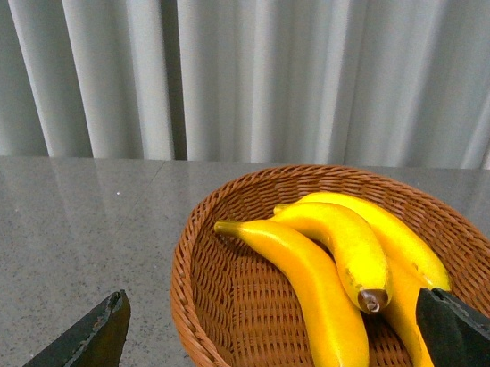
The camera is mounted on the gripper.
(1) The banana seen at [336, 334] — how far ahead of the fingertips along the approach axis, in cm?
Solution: The gripper's remaining advance to be level with the banana seen at [336, 334] is 9.0 cm.
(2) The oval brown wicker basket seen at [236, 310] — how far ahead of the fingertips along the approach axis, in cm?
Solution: The gripper's remaining advance to be level with the oval brown wicker basket seen at [236, 310] is 14.7 cm.
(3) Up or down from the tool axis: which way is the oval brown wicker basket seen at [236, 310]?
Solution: In the tool frame, the vertical direction toward the oval brown wicker basket seen at [236, 310] is down.
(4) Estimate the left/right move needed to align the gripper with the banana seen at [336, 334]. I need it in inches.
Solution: The lateral shift required before the jaws line up with the banana seen at [336, 334] is 2.4 in right.
